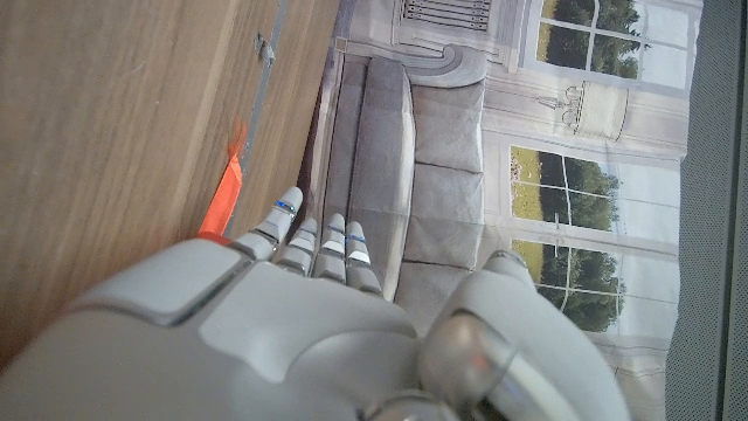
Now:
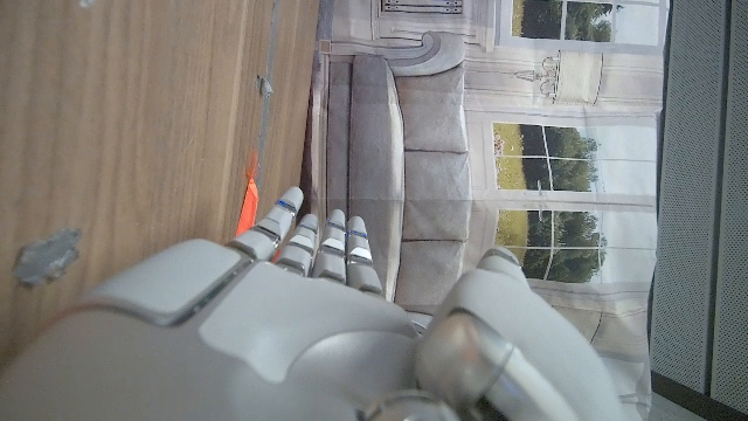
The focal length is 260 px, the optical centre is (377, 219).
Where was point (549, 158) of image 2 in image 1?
[569, 190]
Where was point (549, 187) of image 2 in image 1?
[567, 221]
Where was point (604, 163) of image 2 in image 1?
[626, 203]
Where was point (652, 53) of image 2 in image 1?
[678, 96]
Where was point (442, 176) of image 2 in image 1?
[453, 194]
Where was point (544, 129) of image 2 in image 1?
[563, 159]
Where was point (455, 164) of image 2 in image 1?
[468, 184]
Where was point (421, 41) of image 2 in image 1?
[442, 53]
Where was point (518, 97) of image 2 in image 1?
[538, 123]
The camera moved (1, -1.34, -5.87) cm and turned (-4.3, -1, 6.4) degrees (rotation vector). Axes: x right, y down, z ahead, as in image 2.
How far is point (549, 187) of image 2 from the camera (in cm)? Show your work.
Same point in image 1: (567, 221)
Lens distortion: small
With the camera's turn undone = (567, 221) rotated by (4.3, 1, -6.4) degrees = (573, 180)
Parallax in x = 573 - 549 = 24 px
Pixels from centre = 573 - 377 = 196 px
Depth = (focal length · move right - pixels from centre · move ahead) / parallax = (260 · 1 - 196 · (-5.87)) / 24 = (260 - (-1150.52)) / 24 = 1410.52 / 24 = 58.8 cm
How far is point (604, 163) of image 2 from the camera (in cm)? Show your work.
Same point in image 1: (626, 203)
Lens distortion: small
With the camera's turn undone = (626, 203) rotated by (4.3, 1, -6.4) degrees = (633, 154)
Parallax in x = 633 - 604 = 29 px
Pixels from centre = 633 - 377 = 256 px
Depth = (focal length · move right - pixels from centre · move ahead) / parallax = (260 · 1 - 256 · (-5.87)) / 29 = (260 - (-1502.72)) / 29 = 1762.72 / 29 = 60.8 cm
